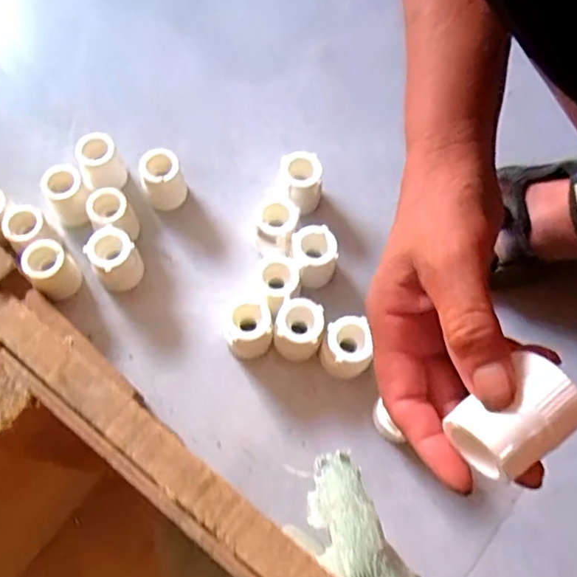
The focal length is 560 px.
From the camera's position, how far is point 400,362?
0.254 m

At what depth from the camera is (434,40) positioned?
0.269 metres

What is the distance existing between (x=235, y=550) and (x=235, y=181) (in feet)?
1.352

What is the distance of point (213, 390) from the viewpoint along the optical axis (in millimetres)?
453

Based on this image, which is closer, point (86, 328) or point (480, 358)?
point (480, 358)

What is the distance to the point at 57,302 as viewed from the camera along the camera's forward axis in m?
0.471

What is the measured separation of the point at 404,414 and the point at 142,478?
0.405 ft

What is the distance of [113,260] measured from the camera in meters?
0.443

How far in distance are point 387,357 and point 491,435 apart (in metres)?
0.057

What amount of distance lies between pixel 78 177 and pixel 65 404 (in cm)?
34.8

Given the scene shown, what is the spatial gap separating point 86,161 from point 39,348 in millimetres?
340

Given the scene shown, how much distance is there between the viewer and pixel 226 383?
0.456 meters

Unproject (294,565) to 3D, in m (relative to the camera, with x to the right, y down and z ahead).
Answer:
(0.002, 0.086, 0.172)

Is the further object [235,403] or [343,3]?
[343,3]

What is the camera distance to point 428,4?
0.272 m

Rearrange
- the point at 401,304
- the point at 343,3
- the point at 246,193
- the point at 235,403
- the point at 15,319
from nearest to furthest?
the point at 15,319 → the point at 401,304 → the point at 235,403 → the point at 246,193 → the point at 343,3

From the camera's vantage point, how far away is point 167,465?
7.10 inches

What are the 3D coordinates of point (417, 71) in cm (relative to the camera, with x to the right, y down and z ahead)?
(6.2, -10.4, 27.1)

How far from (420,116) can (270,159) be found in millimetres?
299

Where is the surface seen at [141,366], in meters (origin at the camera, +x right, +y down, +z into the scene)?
(-0.122, 0.065, 0.454)

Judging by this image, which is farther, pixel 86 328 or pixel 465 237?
pixel 86 328

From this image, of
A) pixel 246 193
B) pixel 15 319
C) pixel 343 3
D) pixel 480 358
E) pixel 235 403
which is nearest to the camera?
pixel 15 319

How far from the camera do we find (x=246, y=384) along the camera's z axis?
0.458 meters
